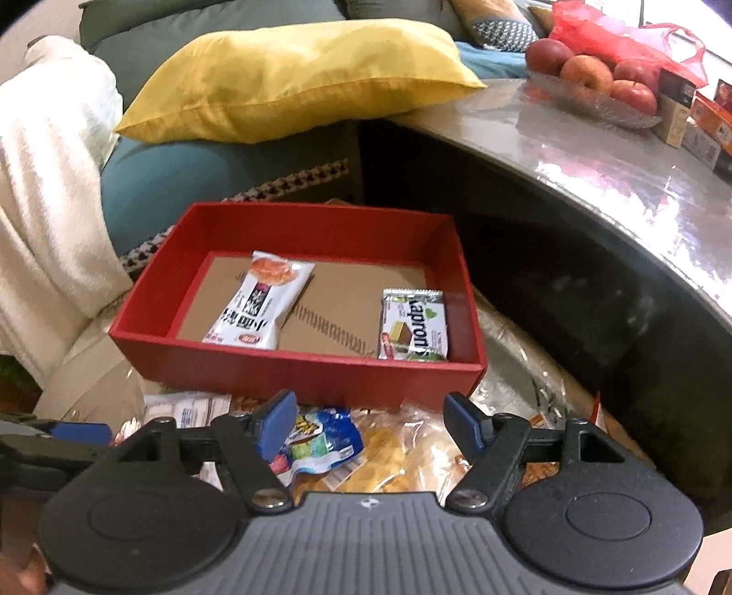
(1) Judging from the image, how far is the yellow cushion seen at (293,73) from the small green wafer pack seen at (414,324) in cm? Roughly is fine. Format: JSON
Solution: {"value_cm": 27}
(2) Find the depth of the yellow cushion seen at (293,73). I need it in cm. Roughly is fine. Format: JSON
Solution: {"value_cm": 26}
(3) From this vantage point, how far off is the spot at (606,319) in cm? Roughly is fine. Format: JSON
Solution: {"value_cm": 22}
